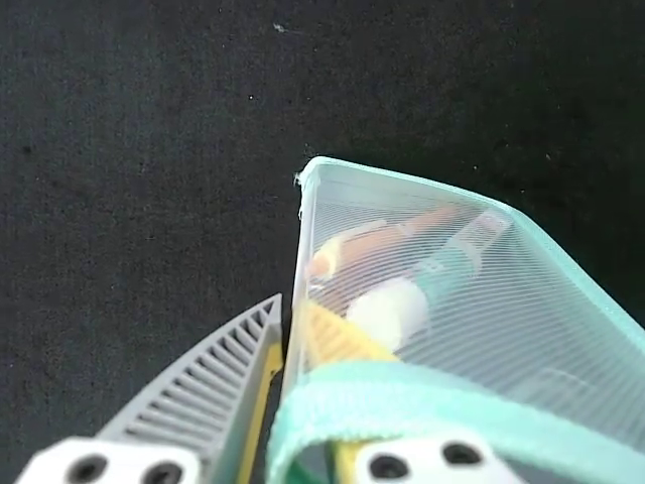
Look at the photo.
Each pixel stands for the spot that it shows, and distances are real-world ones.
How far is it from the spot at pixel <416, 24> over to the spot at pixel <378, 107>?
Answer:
The vector from the spot at pixel <416, 24> to the spot at pixel <378, 107> has a length of 1.9 in.
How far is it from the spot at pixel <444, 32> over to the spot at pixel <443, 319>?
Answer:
The vector from the spot at pixel <444, 32> to the spot at pixel <443, 319> has a length of 6.1 in.
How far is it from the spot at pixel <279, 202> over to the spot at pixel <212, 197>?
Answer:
The vector from the spot at pixel <279, 202> to the spot at pixel <212, 197> has a length of 1.5 in.
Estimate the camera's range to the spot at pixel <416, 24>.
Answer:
The distance between the camera and the spot at pixel <416, 24> comes out to 9.8 in.
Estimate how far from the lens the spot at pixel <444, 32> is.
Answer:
In camera coordinates, the spot at pixel <444, 32> has a depth of 9.8 in.
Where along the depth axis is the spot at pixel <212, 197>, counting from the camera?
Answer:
The spot at pixel <212, 197> is at a depth of 10.0 in.
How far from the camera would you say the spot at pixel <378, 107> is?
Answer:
From where the picture was taken, the spot at pixel <378, 107> is about 9.9 in away.
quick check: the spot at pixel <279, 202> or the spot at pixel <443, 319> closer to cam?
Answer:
Between the spot at pixel <279, 202> and the spot at pixel <443, 319>, the one that comes first in depth is the spot at pixel <443, 319>.
